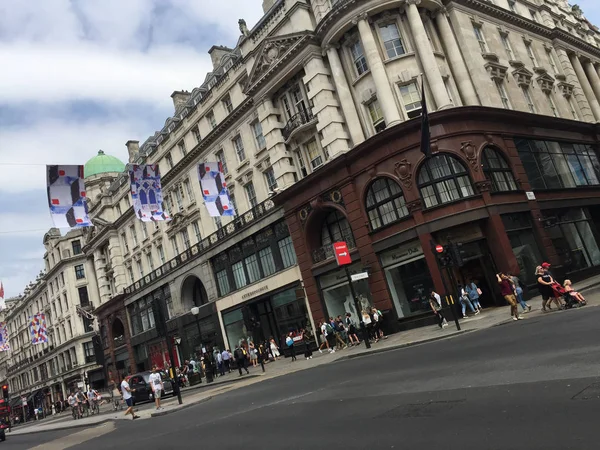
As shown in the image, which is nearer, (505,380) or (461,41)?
(505,380)

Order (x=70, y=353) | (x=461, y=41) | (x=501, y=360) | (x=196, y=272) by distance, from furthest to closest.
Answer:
1. (x=70, y=353)
2. (x=196, y=272)
3. (x=461, y=41)
4. (x=501, y=360)

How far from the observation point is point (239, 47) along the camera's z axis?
34.5 meters

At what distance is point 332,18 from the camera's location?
26984 millimetres

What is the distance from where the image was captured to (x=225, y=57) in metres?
37.1

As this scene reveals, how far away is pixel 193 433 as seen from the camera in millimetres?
10938

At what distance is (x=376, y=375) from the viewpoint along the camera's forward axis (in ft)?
41.7

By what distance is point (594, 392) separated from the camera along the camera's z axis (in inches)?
253

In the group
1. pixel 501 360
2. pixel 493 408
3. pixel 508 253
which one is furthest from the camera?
pixel 508 253

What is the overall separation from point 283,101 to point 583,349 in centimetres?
2585

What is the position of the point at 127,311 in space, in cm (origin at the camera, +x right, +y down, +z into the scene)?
(-1864, 935, 5266)

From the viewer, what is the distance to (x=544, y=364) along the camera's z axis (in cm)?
876

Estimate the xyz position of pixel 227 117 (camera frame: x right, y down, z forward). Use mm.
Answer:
(-5333, -7908, 35844)

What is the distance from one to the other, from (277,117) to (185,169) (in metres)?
12.9

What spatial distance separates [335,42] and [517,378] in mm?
23689

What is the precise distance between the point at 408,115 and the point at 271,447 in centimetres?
2101

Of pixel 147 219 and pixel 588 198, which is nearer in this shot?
pixel 147 219

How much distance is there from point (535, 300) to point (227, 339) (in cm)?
2258

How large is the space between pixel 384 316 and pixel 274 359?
9.46 metres

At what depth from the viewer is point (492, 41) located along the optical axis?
101 ft

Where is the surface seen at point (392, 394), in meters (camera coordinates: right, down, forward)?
(1.82, 3.33, 9.58)

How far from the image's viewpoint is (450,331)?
18.5 m

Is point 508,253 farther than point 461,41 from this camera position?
No
